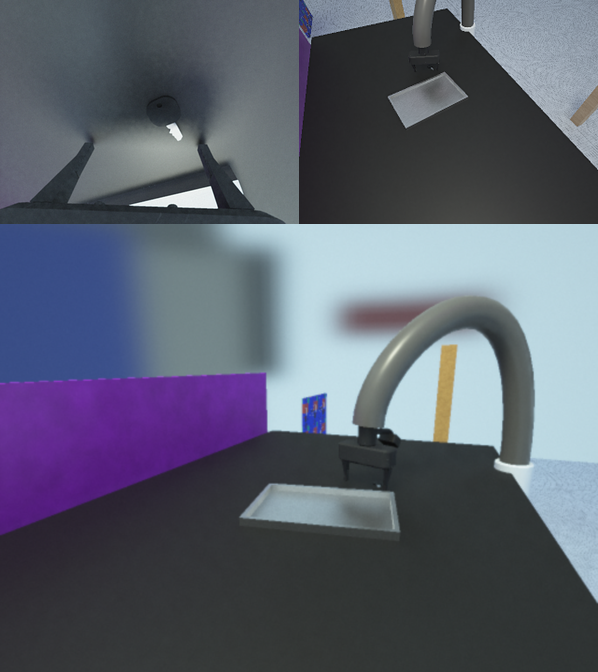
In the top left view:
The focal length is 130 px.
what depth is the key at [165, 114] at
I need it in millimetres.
97 millimetres.
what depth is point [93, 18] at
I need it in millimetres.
70 millimetres.
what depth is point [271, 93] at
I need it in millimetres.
87 millimetres.
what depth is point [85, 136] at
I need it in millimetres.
117 millimetres.
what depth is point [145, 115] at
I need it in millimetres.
102 millimetres.
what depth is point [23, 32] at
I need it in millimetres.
75 millimetres.
